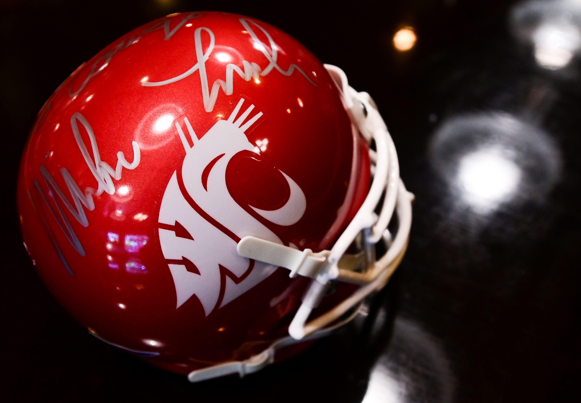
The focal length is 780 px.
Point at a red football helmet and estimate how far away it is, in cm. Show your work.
Pixel: (210, 195)
Endpoints: (21, 172), (410, 218)
Size in pixels = √((410 − 21)² + (218 − 172)²) = 392 px
True size ≈ 15.0 cm
Distance = focal length × true size ÷ size in pixels = 780 × 15.0 ÷ 392 = 29.8 cm
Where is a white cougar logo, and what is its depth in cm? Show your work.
Pixel: (216, 217)
Endpoints: (209, 313), (242, 99)
Size in pixels = √((242 − 209)² + (313 − 99)²) = 217 px
True size ≈ 8.0 cm
Distance = focal length × true size ÷ size in pixels = 780 × 8.0 ÷ 217 = 28.8 cm
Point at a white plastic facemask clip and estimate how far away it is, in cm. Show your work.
Pixel: (283, 256)
Endpoints: (239, 245), (321, 266)
Size in pixels = √((321 − 239)² + (266 − 245)²) = 85 px
True size ≈ 3.2 cm
Distance = focal length × true size ÷ size in pixels = 780 × 3.2 ÷ 85 = 29.4 cm
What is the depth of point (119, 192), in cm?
28.6
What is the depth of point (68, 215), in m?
0.29
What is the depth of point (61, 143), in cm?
29.4
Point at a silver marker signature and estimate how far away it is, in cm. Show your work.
Pixel: (230, 68)
Endpoints: (141, 84), (296, 65)
Size in pixels = √((296 − 141)² + (84 − 65)²) = 156 px
True size ≈ 6.0 cm
Distance = focal length × true size ÷ size in pixels = 780 × 6.0 ÷ 156 = 30.0 cm
